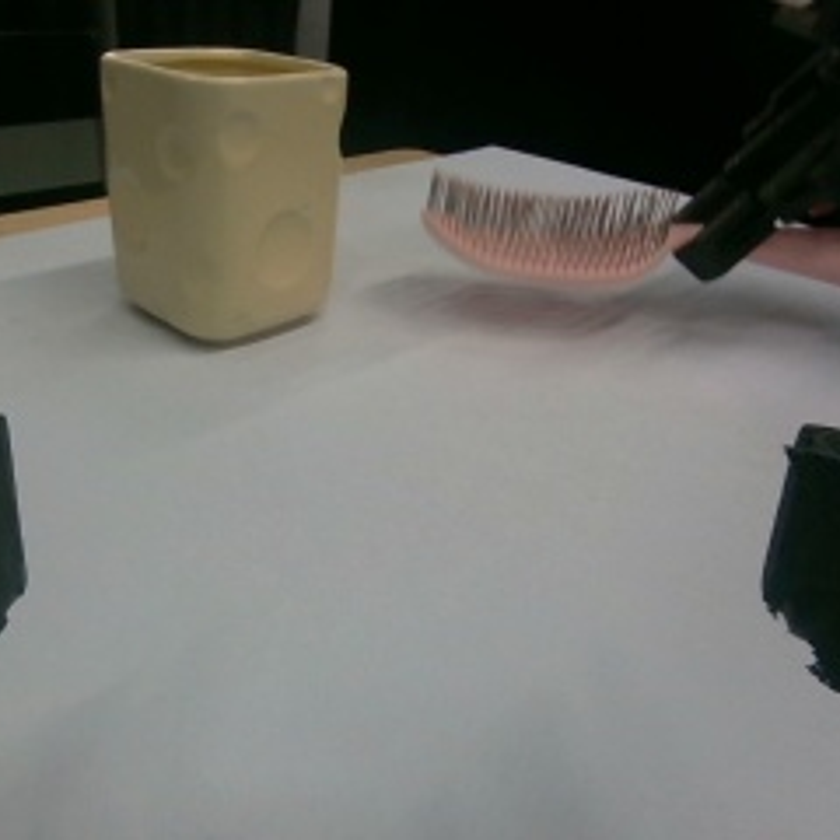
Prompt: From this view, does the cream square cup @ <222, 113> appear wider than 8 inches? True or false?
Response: false

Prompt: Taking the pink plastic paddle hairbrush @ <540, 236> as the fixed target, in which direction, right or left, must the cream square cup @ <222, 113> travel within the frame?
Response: right

